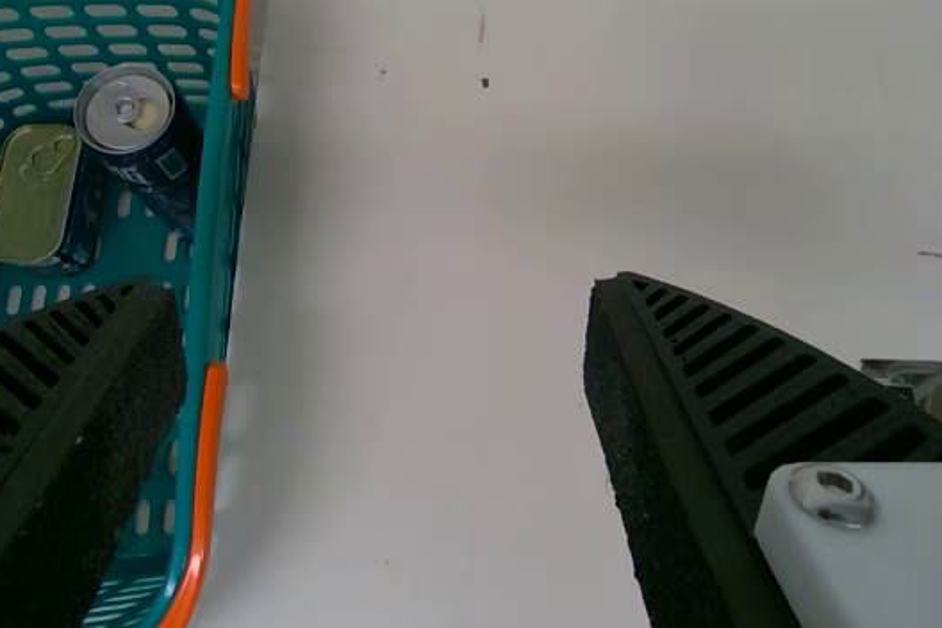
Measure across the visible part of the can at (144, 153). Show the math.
Physical size ≈ 5.2 cm
Edge pixels: (121, 177), (188, 110)
Apparent size = √((188 − 121)² + (177 − 110)²) = 95 px
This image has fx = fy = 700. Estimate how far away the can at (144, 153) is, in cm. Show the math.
Depth = focal length × physical size ÷ apparent size = 700 × 5.2 ÷ 95 = 38.3 cm
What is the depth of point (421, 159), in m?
0.377
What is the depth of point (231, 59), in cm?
32.1
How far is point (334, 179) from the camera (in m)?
0.373
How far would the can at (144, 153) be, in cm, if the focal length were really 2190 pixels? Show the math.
Depth = focal length × physical size ÷ apparent size = 2190 × 5.2 ÷ 95 = 119.9 cm
